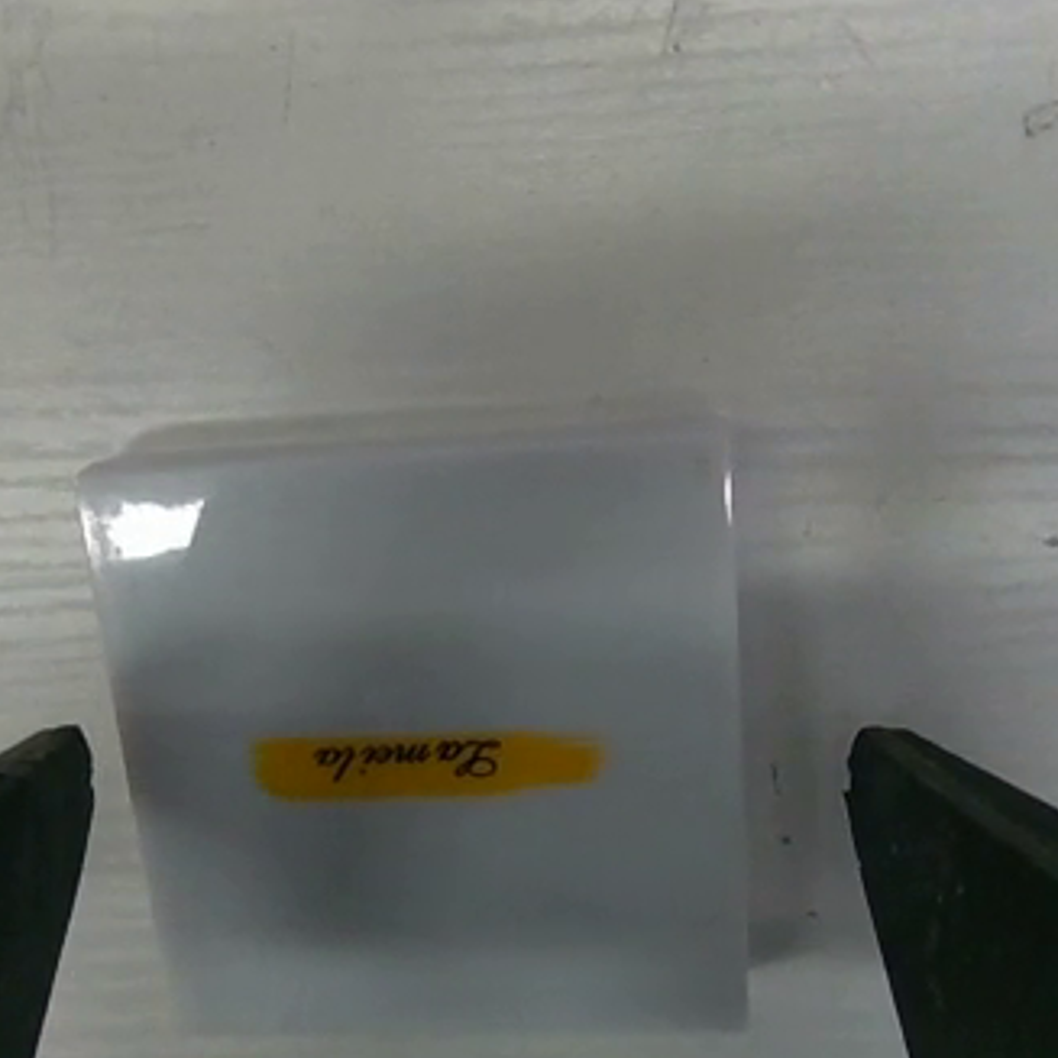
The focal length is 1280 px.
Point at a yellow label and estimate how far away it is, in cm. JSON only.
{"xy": [338, 765], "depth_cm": 14.2}
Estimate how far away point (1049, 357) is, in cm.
13.8
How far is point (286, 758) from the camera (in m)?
0.143
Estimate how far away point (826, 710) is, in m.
0.153
